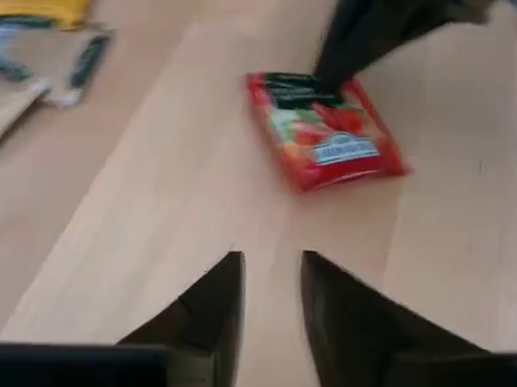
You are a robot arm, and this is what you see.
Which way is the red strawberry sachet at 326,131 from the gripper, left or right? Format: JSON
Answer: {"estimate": "right"}
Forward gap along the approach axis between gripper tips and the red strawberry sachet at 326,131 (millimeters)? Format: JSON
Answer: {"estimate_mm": 94}
